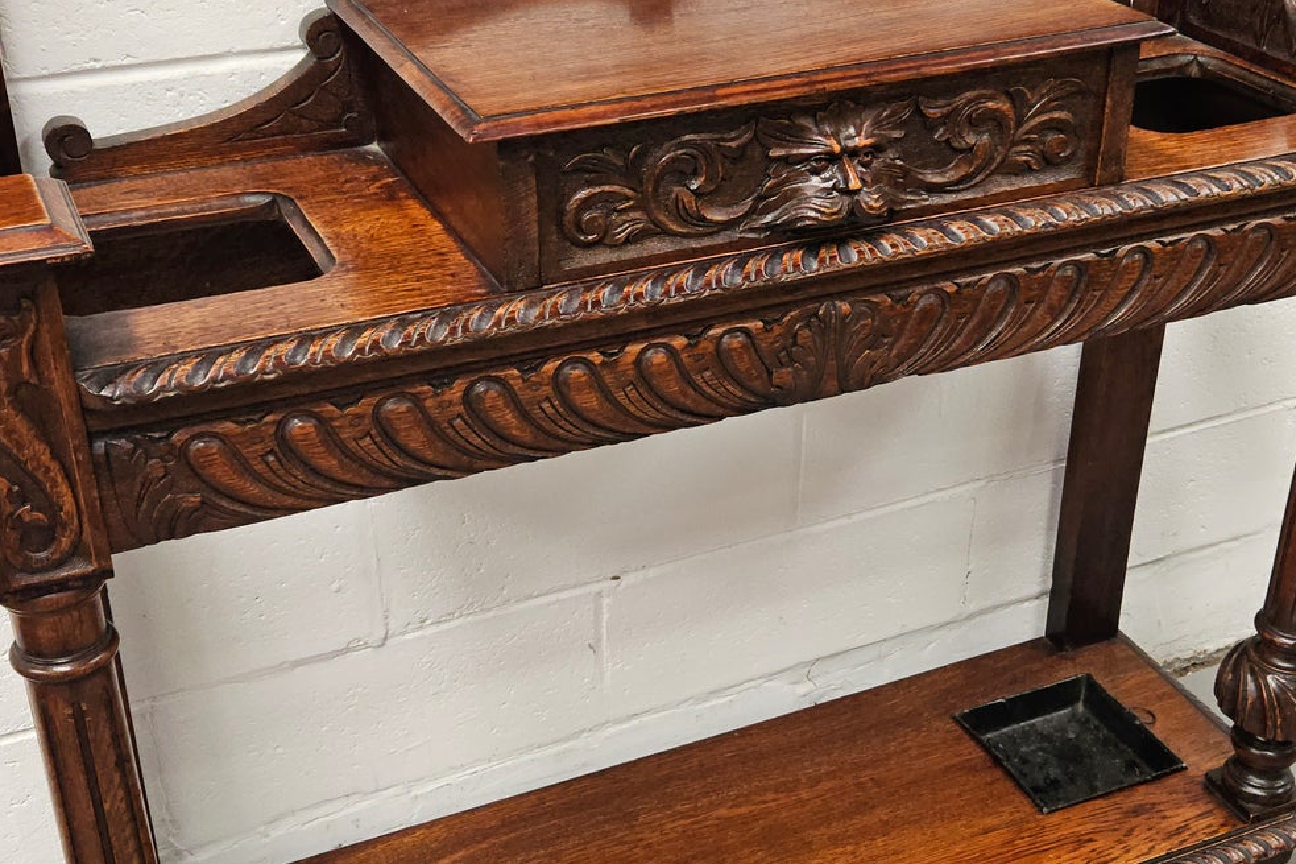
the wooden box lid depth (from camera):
1.61 metres
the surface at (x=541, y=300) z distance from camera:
1.49 metres
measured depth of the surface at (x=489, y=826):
2.05 metres
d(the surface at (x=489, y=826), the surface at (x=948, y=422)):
0.53 metres
